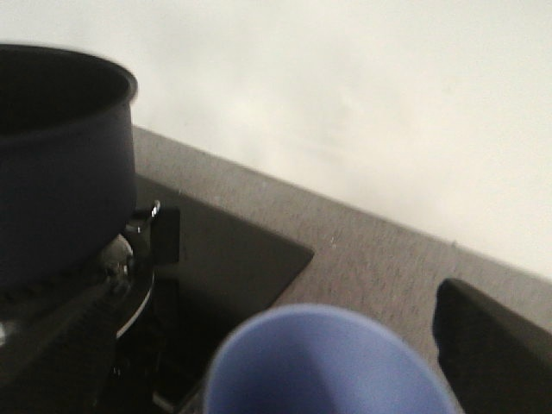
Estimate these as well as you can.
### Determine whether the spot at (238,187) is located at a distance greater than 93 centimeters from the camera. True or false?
false

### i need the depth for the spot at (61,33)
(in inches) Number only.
22.9

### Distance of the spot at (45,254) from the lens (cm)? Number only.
21.3

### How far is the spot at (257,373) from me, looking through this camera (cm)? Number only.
16.2

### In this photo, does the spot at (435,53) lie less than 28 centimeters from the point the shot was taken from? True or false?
false

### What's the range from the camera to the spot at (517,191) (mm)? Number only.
360

